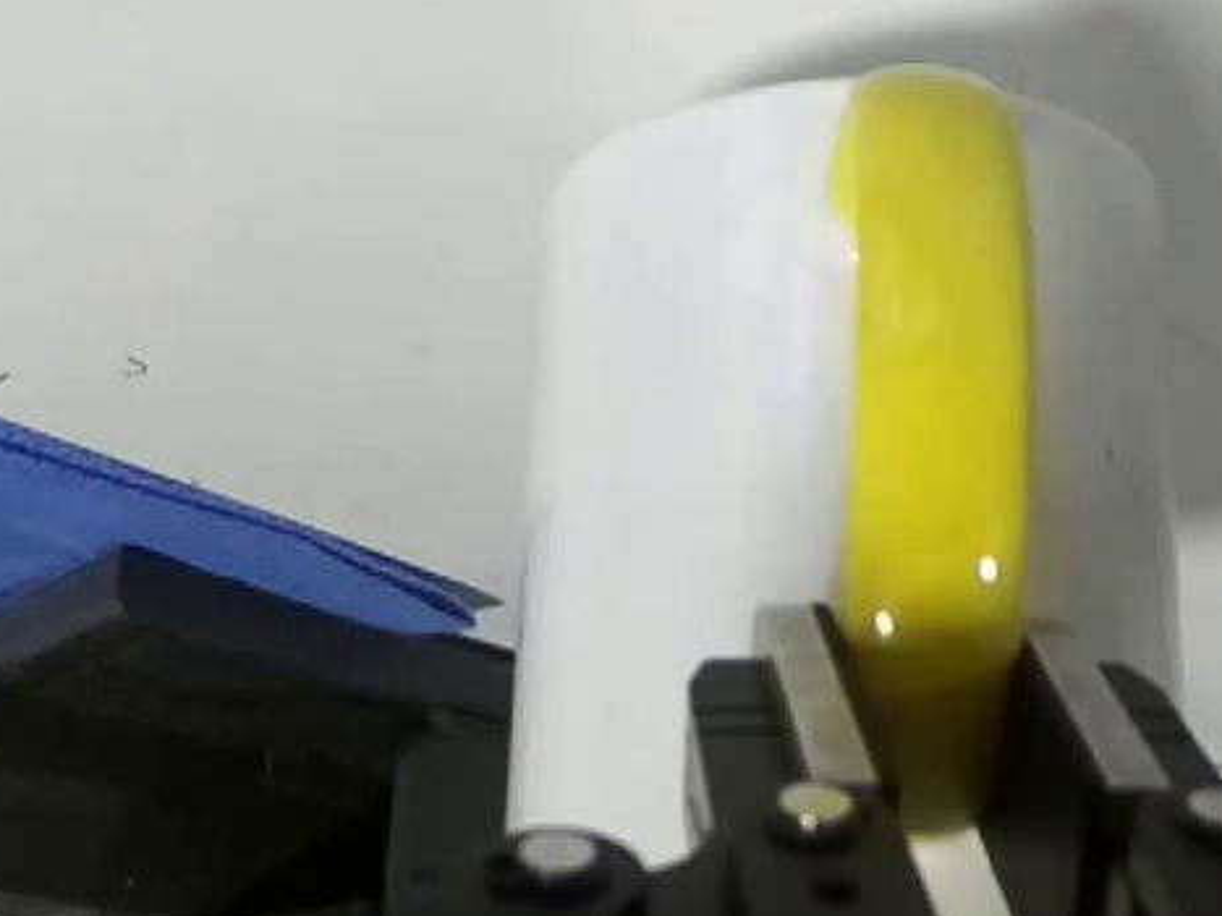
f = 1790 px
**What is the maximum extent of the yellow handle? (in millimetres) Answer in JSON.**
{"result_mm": 73}

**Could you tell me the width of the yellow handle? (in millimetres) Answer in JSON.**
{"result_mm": 16}

